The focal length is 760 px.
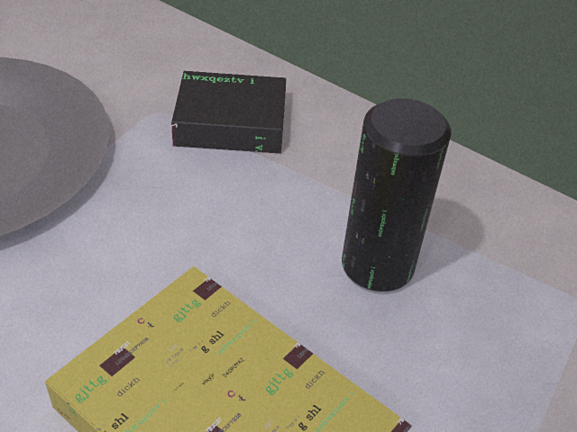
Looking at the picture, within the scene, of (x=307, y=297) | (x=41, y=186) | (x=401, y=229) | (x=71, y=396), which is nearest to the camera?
(x=71, y=396)

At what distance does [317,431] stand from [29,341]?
0.199 m

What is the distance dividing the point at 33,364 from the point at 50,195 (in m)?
0.139

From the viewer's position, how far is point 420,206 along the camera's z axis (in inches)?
18.71

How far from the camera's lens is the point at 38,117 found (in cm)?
64.1

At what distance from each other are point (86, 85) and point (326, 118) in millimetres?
219

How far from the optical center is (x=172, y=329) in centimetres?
46.7

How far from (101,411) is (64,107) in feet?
1.010

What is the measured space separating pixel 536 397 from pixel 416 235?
127 millimetres

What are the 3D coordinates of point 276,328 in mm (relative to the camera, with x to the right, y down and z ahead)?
(-8, 70, 472)

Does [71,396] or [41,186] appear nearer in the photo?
[71,396]

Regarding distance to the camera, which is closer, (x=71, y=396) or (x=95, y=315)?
(x=71, y=396)

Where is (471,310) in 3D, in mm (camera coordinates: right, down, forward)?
(127, 66, 528)

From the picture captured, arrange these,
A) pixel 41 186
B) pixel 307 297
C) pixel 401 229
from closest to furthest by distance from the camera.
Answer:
pixel 401 229, pixel 307 297, pixel 41 186

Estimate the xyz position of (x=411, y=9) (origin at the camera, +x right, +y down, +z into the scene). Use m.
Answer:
(0.430, -0.723, 2.658)

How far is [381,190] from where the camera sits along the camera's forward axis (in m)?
0.465

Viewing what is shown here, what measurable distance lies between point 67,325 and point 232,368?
4.91 inches

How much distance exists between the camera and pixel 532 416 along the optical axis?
0.472 m

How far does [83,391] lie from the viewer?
0.434 m

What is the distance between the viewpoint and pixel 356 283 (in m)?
0.533

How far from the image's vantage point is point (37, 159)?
0.606m

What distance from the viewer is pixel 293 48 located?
2.445 meters
